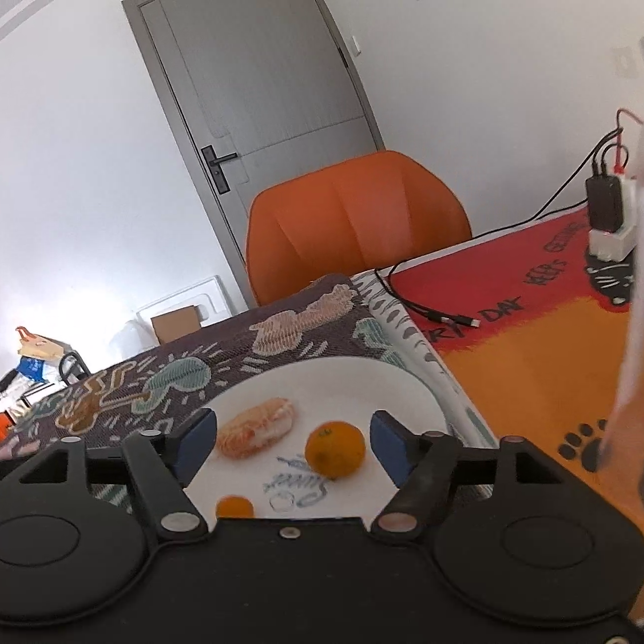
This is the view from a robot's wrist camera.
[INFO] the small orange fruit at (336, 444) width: 0.037 metres
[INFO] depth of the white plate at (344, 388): 0.275 metres
